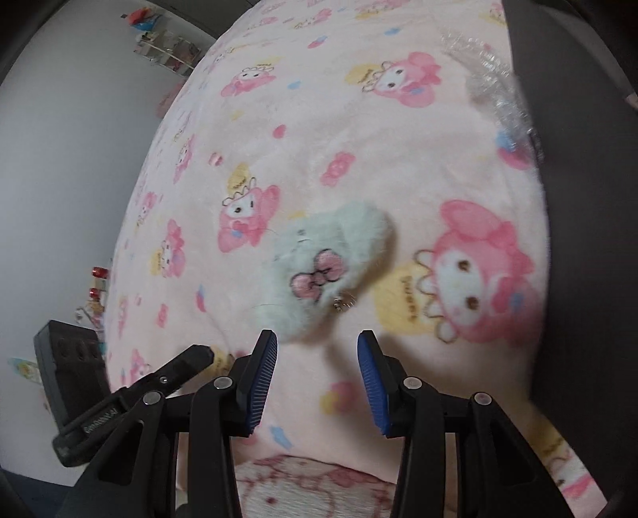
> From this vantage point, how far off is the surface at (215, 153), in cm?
Roughly 27.2 cm
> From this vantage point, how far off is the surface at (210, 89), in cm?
Roughly 29.4 cm
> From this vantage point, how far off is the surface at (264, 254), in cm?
Roughly 20.1 cm
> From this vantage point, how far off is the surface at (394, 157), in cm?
Roughly 15.2 cm
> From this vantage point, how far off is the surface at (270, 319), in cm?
Roughly 14.5 cm
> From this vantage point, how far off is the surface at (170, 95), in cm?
Roughly 127.4 cm
